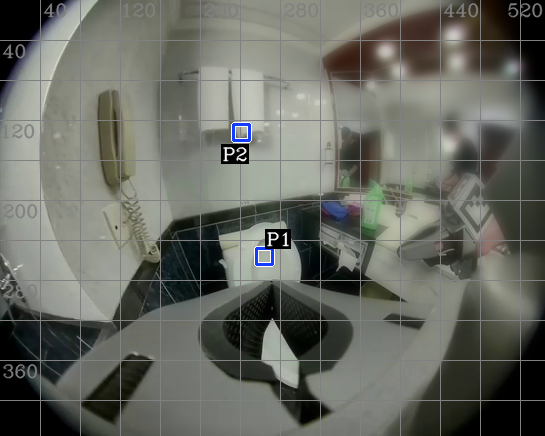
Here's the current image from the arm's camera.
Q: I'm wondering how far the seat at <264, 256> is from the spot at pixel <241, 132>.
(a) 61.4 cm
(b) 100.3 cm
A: (a) 61.4 cm
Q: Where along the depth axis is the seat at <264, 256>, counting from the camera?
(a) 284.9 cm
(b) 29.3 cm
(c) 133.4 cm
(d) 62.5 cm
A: (d) 62.5 cm
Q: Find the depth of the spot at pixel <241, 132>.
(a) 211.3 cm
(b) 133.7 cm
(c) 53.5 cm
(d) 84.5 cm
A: (c) 53.5 cm
